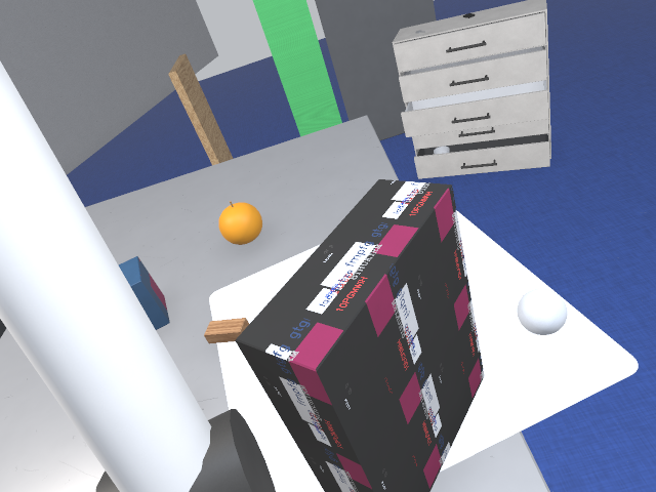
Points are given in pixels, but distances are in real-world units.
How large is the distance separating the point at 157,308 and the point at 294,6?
5.315 ft

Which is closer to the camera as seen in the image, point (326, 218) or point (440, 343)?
point (440, 343)

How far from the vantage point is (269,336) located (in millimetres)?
262

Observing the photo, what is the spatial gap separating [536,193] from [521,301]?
149.6cm

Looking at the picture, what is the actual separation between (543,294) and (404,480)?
21.3 cm

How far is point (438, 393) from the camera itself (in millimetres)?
361

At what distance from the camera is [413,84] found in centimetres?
188.2

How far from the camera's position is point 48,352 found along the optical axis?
20.5 cm

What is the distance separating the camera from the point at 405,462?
332 mm

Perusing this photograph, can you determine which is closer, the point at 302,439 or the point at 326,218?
the point at 302,439

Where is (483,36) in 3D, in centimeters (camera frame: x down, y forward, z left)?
(-74.0, 173.0, -54.8)

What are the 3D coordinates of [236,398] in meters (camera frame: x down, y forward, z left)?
(0.158, 0.509, 0.095)

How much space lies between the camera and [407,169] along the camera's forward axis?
2219 mm

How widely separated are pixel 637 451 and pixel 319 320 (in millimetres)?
1073

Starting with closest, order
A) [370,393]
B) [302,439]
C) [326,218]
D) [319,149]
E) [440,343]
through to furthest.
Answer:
[370,393]
[302,439]
[440,343]
[326,218]
[319,149]

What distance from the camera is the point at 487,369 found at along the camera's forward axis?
44.9cm

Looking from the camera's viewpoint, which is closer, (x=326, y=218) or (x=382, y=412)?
(x=382, y=412)

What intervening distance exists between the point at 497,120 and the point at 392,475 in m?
1.702

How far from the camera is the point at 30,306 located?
0.198 meters

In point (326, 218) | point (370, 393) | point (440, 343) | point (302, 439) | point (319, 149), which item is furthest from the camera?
point (319, 149)

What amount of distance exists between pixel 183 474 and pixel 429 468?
20.8 cm

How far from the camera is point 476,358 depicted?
0.418m

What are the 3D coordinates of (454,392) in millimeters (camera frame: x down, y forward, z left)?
(116, 388, -100)
